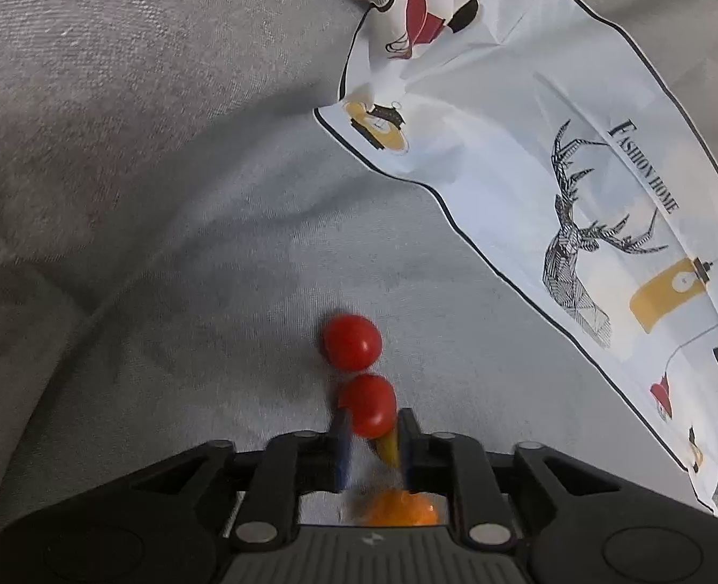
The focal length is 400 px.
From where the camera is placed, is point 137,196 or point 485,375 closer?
point 137,196

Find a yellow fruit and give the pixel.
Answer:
[389, 450]

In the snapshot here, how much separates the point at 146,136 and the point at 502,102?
354 millimetres

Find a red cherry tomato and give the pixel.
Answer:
(368, 403)

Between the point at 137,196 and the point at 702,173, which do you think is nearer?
the point at 137,196

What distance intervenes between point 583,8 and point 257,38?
323 millimetres

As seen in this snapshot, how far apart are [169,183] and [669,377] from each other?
60.7 centimetres

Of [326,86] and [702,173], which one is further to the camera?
[702,173]

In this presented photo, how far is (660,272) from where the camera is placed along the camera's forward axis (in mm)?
389

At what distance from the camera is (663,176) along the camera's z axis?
1.061ft

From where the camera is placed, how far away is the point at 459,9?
27.3 centimetres

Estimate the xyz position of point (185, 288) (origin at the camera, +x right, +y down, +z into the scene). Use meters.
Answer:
(-0.093, -0.003, 0.199)

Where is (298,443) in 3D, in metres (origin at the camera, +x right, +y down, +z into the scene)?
(-0.017, 0.041, 0.102)

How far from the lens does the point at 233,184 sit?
236 millimetres

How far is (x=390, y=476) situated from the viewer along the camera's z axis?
0.211 meters

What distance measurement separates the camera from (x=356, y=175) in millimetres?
277

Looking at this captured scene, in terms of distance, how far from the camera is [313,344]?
0.719 ft

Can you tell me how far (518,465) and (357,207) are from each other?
0.678 ft

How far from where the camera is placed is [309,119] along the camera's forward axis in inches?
10.81
